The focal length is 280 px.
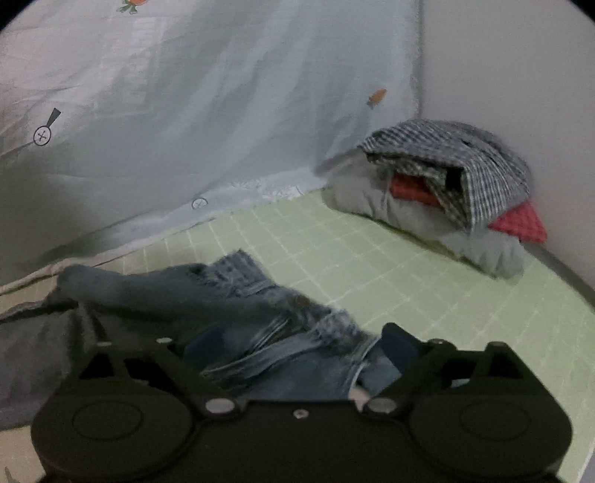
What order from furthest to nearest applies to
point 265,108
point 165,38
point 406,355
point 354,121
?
point 354,121, point 265,108, point 165,38, point 406,355

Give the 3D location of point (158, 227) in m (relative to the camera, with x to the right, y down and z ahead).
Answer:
(-0.226, -0.047, 0.391)

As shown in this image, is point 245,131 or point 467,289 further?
point 245,131

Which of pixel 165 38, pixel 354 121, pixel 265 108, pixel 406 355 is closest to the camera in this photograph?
pixel 406 355

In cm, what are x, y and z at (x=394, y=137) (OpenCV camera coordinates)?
(13.4, -17.7, 36.6)

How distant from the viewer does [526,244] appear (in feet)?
1.288

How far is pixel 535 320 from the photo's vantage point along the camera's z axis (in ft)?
0.865

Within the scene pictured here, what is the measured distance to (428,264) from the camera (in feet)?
1.135

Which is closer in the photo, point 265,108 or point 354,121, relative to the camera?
point 265,108

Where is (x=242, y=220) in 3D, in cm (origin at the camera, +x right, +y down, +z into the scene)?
(-9.6, -5.9, 42.8)

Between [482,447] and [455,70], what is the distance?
64.3cm

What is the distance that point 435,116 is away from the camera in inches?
20.44

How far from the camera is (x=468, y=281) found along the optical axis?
321 mm

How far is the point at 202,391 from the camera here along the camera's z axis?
0.060 metres

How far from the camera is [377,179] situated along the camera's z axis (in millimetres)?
417

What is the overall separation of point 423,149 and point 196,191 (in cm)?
33.9

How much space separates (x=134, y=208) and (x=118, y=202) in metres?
0.029

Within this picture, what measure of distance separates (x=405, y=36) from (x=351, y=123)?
261 mm

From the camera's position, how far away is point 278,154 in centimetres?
46.4

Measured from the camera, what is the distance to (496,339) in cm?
24.8

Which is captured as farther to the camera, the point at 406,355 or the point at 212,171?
the point at 212,171

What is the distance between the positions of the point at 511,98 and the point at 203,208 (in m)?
0.597

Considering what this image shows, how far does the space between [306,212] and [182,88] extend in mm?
272
